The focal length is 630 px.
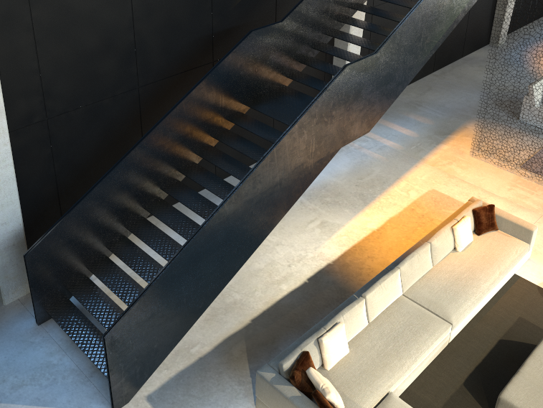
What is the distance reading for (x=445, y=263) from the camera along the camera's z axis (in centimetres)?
883

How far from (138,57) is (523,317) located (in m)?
6.23

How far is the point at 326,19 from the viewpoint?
984 cm

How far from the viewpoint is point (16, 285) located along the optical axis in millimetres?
8571

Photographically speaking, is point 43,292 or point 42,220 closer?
point 43,292

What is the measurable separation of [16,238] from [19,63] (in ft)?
7.34

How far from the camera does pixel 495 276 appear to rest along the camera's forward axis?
869 centimetres

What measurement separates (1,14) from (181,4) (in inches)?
103

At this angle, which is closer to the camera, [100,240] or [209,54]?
[100,240]

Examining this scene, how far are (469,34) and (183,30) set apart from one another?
944 centimetres

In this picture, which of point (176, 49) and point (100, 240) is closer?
point (100, 240)

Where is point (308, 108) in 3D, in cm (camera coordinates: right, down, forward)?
(45, -115, 758)

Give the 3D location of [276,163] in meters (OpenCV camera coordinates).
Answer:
(0.06, -0.49, 7.56)

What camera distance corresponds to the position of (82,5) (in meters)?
7.63

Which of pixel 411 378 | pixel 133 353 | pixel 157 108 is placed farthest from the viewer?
pixel 157 108

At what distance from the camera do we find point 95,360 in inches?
304

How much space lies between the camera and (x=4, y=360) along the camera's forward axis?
7.88 metres

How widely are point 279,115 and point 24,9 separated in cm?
369

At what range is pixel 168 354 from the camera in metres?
7.61

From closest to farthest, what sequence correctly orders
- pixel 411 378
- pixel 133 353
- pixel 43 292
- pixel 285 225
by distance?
pixel 133 353, pixel 411 378, pixel 43 292, pixel 285 225

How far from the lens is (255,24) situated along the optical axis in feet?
32.7

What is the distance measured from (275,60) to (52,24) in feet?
11.0

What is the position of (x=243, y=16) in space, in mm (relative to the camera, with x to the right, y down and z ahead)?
(-448, -2955, 9706)
